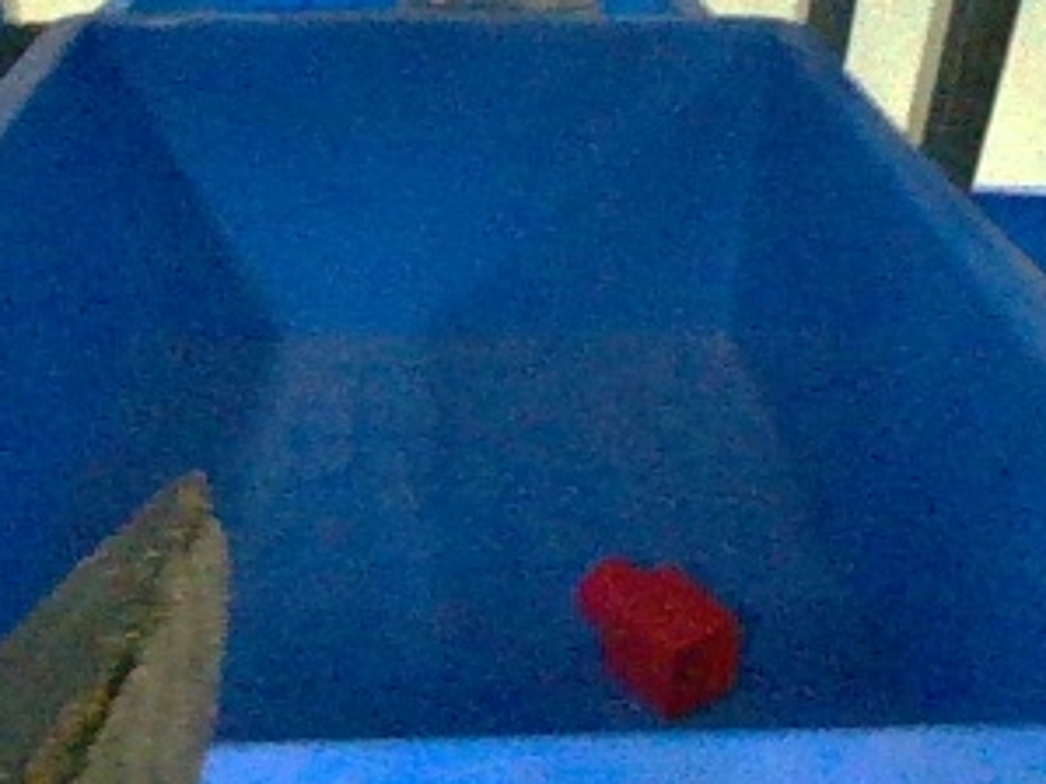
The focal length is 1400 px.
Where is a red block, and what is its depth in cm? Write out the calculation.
Location: (666, 628)
Edge pixels: (595, 566), (721, 692)
Span in the image = sqrt((721 - 595)**2 + (692 - 566)**2) = 178 px
Real span ~ 6.2 cm
Depth = focal length * real span / span in the image = 1400 * 6.2 / 178 = 48.8 cm
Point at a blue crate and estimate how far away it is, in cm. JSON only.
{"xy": [236, 260], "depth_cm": 70.6}
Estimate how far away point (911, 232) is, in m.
0.49
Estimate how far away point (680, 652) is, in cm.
46.9
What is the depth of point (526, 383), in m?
0.69
